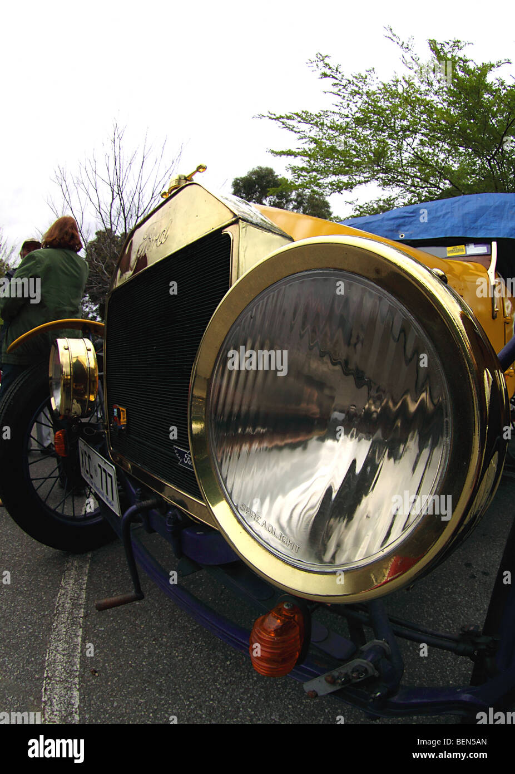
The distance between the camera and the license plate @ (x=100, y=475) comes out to one hundred forty-four centimetres.
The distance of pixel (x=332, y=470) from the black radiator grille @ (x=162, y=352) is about fifty-eight centimetres.
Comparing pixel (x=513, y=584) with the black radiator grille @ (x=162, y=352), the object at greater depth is the black radiator grille @ (x=162, y=352).
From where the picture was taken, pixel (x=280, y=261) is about eighty-three centimetres away.
